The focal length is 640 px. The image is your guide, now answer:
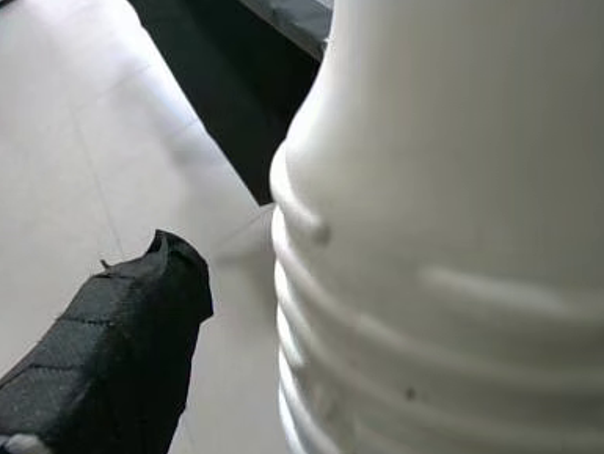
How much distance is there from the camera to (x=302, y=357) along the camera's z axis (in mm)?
74

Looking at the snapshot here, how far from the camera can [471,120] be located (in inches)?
2.30

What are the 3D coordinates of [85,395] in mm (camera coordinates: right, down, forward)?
(-21, 17, 67)

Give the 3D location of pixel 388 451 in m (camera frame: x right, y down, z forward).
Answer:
(0.009, 0.023, 0.066)

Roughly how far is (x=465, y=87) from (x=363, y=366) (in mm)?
29

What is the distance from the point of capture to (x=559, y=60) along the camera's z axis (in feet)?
0.181

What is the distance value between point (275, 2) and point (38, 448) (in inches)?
14.60

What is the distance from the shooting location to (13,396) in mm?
68

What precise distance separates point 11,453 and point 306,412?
0.098 feet

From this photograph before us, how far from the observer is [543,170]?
5.7 cm

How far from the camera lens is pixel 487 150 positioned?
0.058 m

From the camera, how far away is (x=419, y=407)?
6.2 cm

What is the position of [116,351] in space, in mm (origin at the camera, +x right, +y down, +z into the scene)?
(-20, 13, 73)

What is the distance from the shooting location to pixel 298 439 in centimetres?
7.9

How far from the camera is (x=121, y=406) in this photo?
0.242ft

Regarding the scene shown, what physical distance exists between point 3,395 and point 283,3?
14.07 inches

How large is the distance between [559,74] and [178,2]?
87.8cm
